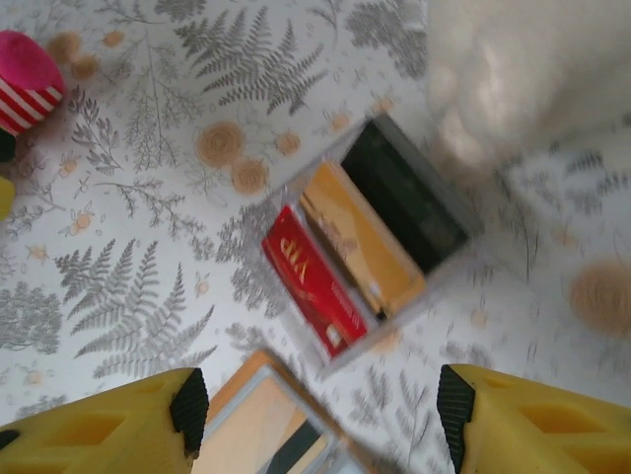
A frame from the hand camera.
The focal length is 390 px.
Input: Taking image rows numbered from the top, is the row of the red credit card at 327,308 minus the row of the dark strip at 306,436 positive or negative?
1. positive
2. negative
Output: 2
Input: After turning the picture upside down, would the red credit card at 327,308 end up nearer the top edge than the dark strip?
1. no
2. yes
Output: 1
